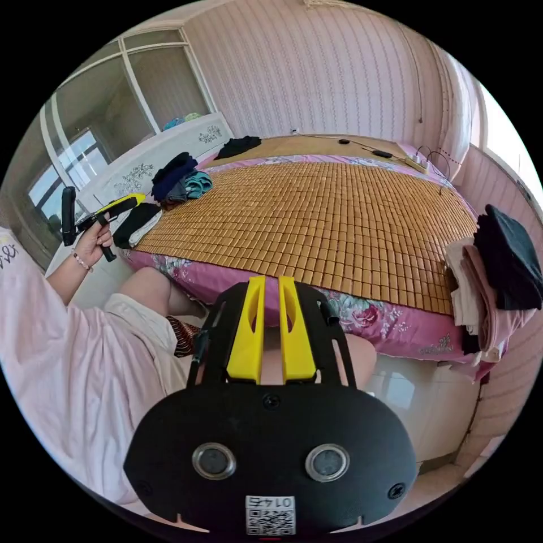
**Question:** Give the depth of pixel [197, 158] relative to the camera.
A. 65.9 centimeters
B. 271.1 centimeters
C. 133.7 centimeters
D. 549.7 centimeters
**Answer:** C.

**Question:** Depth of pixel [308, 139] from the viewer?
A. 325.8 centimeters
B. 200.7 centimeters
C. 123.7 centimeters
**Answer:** C.

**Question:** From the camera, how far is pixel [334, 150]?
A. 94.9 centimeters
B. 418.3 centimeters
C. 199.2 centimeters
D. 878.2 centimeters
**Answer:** A.

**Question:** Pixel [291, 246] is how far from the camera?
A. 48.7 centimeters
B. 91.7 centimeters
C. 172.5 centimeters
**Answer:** A.

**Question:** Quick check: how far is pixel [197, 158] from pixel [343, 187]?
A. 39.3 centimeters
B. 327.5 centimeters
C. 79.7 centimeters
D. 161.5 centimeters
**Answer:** D.

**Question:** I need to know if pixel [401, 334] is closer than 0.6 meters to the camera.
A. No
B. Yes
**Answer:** B.

